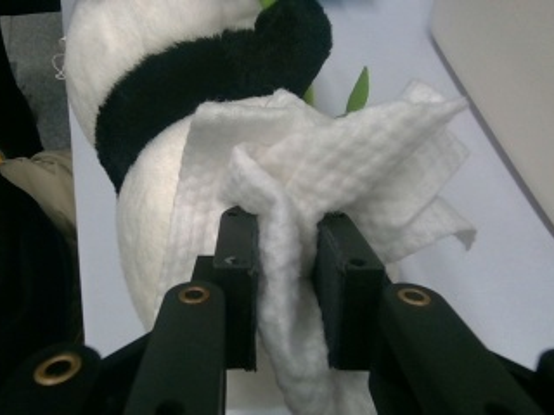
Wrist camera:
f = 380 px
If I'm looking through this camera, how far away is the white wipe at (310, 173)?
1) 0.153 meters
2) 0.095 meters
2)
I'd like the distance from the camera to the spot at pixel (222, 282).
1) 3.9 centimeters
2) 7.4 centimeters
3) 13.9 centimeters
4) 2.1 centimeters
2)
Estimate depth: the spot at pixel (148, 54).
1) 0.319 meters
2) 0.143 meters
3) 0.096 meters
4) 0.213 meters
2)
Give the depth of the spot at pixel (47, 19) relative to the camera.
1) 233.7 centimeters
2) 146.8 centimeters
2)
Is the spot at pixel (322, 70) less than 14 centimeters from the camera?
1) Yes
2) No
2)
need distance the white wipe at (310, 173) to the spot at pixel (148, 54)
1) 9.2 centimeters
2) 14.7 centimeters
1)
